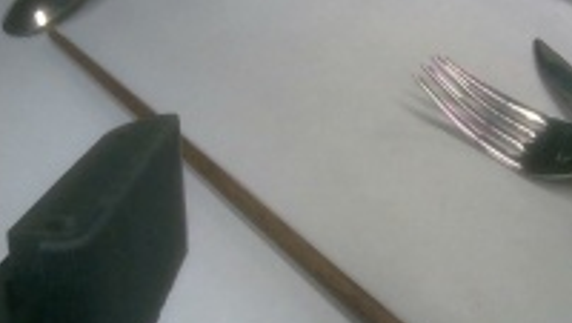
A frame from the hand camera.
I'd like the distance from the camera to point (250, 87). Answer in inches.
=> Roughly 9.0 in.
Give the depth of point (210, 192) relative to the camera. Answer in inches.
=> Roughly 7.9 in.
Give the depth of point (547, 232) relative to the camera. Answer in inches.
=> Roughly 6.7 in.
Estimate the distance from the camera to point (344, 178). Answer in inches.
=> Roughly 7.7 in.
Is the distance from the camera to point (207, 241) smaller than the distance from the camera to point (427, 18)? Return a boolean.
=> True
At what distance from the camera does point (250, 270) appear, in inches?
=> Roughly 7.1 in.
